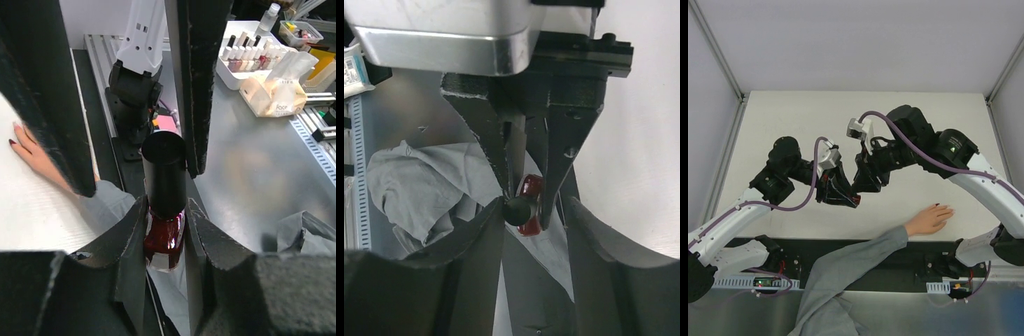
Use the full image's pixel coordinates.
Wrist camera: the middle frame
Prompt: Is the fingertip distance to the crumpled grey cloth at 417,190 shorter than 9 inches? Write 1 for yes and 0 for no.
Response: 0

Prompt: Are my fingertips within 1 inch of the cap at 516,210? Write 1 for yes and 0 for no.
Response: 1

